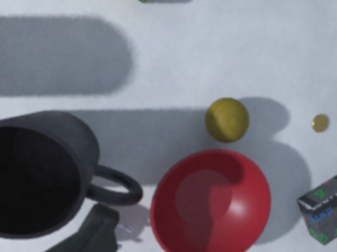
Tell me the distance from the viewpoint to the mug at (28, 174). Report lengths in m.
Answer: Roughly 0.26 m.
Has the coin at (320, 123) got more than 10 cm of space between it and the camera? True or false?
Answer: true
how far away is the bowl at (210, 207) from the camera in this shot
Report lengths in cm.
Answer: Maybe 28 cm.
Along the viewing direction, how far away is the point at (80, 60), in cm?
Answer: Approximately 26 cm.
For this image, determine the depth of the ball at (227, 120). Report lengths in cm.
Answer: Roughly 24 cm.
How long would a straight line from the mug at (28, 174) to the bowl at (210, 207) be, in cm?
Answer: Just about 16 cm.
